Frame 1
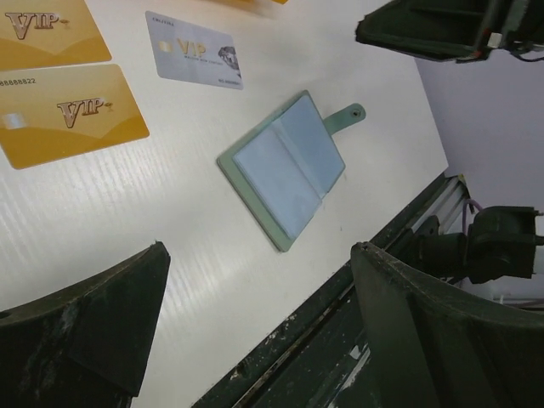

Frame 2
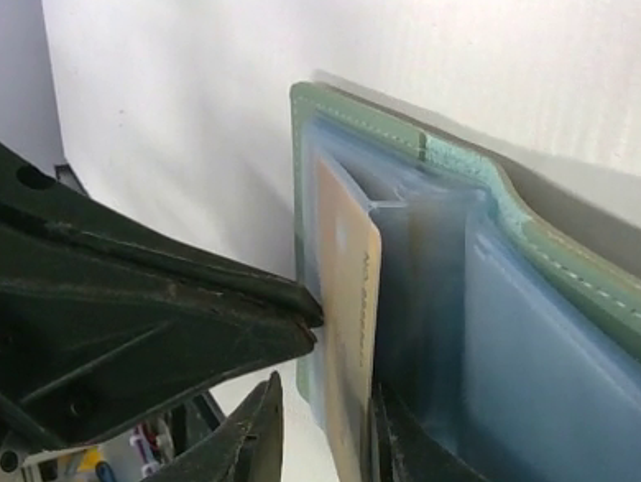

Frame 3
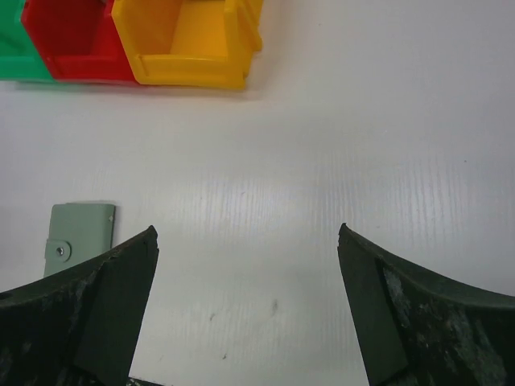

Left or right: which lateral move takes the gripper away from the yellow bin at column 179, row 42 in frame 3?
Right.
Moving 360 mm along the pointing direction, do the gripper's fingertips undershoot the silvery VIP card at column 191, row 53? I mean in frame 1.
No.
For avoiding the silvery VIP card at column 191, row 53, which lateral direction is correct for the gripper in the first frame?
Right.
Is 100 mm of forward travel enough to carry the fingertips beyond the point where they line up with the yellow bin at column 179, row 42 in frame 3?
No.
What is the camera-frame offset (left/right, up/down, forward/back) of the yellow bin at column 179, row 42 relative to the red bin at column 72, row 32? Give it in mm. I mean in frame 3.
Right 130 mm / down 20 mm / back 16 mm.
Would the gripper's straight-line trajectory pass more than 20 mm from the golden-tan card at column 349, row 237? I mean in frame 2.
Yes.
